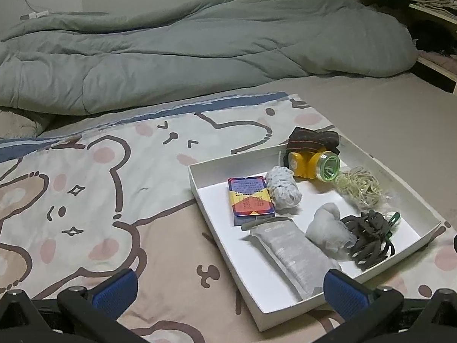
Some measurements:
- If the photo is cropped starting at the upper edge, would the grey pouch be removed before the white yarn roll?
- no
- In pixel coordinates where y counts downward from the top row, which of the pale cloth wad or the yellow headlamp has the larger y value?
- the pale cloth wad
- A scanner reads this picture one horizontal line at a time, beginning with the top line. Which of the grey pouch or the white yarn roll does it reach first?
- the white yarn roll
